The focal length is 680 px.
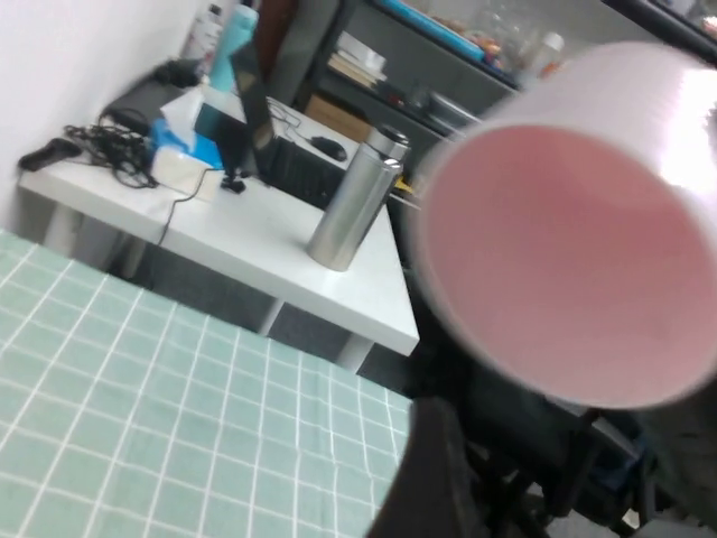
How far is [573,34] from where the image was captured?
8.830ft

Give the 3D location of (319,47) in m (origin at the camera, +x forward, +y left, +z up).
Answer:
(2.491, 0.150, 0.833)

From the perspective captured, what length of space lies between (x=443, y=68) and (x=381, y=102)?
11.81 inches

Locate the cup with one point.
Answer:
(571, 241)

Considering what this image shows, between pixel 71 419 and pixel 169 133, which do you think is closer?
pixel 71 419

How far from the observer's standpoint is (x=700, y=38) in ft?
8.176

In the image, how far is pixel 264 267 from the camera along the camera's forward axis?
3.295ft

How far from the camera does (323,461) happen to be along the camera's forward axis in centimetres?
67.9

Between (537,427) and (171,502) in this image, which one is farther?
(537,427)

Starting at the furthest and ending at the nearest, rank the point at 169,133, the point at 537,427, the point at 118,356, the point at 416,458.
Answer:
the point at 537,427
the point at 169,133
the point at 118,356
the point at 416,458

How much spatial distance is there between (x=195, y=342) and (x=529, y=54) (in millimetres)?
2334

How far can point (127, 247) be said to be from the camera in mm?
2108

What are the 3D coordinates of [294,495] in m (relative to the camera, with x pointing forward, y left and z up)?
(0.615, 0.060, -0.197)

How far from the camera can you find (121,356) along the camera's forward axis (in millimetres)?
663

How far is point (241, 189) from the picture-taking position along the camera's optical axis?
1.222 m

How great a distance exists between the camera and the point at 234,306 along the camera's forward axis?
2312 mm

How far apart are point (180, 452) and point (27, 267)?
0.914ft

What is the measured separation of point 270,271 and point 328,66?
168.7 cm
